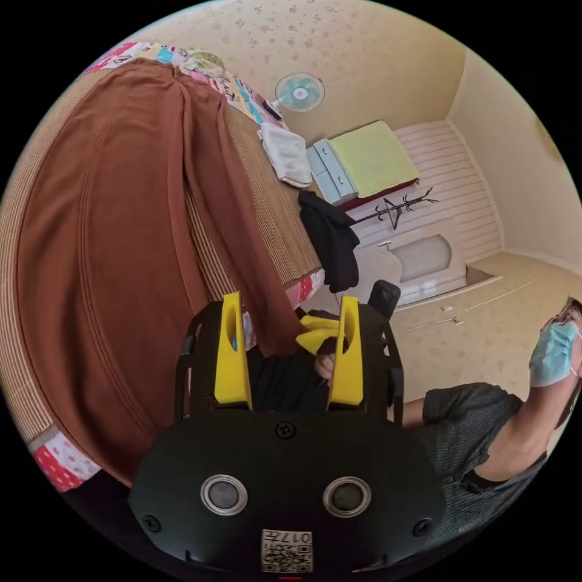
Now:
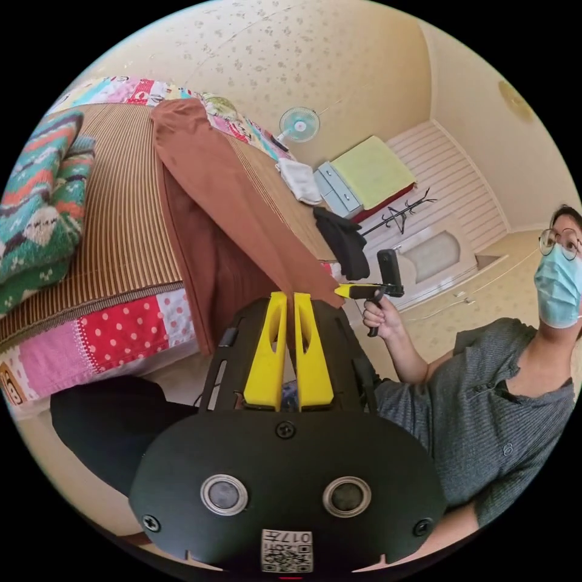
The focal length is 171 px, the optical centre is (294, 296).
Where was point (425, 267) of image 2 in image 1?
[412, 267]
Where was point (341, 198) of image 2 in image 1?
[334, 180]
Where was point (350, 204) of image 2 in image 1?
[343, 188]
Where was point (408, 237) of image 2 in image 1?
[400, 234]
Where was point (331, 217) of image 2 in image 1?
[320, 208]
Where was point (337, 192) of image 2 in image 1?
[331, 173]
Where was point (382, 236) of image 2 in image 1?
[372, 227]
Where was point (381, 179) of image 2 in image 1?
[382, 168]
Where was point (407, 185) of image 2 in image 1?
[408, 180]
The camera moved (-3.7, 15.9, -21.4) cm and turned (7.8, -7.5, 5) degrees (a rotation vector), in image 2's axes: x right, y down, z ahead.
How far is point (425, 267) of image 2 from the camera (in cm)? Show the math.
Match in image 1: (412, 267)
Lens distortion: too large to triangulate
Depth ≈ 232.2 cm
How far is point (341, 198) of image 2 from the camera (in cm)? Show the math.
Match in image 1: (334, 180)
Lens distortion: too large to triangulate
Depth ≈ 231.3 cm
